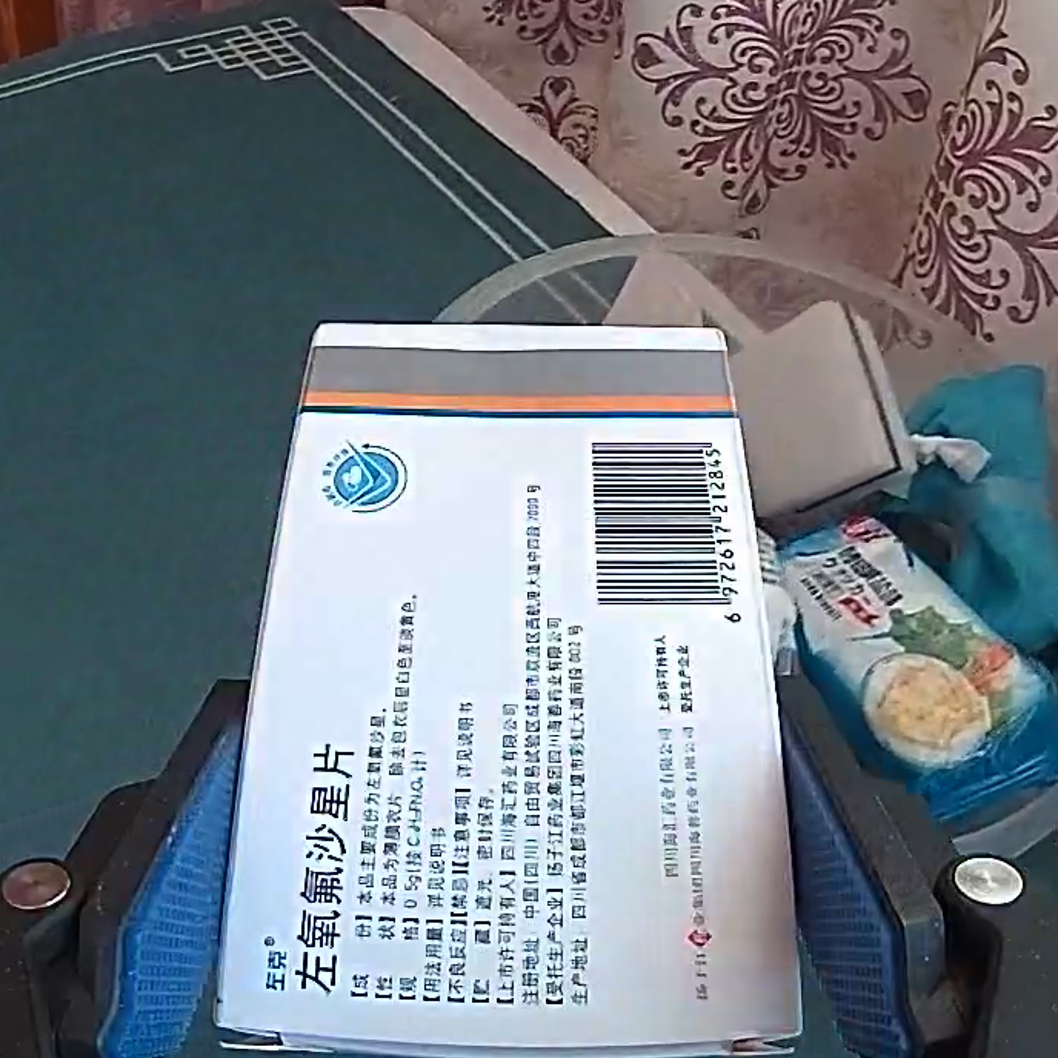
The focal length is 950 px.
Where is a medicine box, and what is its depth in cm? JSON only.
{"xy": [514, 675], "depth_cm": 10.7}
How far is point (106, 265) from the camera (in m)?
0.327
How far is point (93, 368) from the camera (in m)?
0.291
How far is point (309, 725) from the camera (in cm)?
10.3
